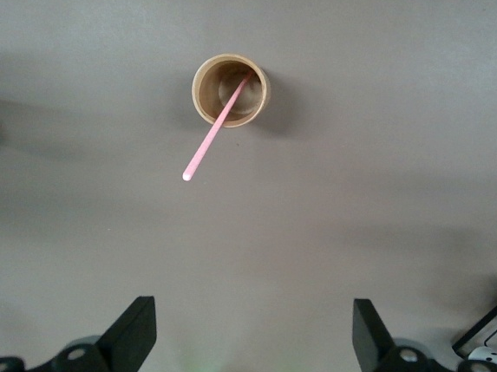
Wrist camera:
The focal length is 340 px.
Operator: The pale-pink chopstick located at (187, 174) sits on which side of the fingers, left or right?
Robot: Left, judging by the image.
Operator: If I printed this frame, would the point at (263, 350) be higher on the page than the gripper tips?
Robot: No.
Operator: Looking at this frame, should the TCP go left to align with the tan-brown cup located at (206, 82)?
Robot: yes
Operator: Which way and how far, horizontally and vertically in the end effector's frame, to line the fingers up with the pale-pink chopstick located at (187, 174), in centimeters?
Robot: Move 7.3 centimeters to the left and 5.1 centimeters up.
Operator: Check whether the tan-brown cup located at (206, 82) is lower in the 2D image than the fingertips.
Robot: No.
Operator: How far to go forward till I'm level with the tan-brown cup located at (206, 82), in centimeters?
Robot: 25.6 centimeters.
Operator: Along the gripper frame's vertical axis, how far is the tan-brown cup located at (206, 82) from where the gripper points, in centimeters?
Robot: The up/down offset of the tan-brown cup located at (206, 82) from the tool axis, in the tool frame, is 15.3 centimeters up.
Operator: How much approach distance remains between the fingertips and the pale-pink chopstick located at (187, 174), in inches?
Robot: 6.1 inches ahead.
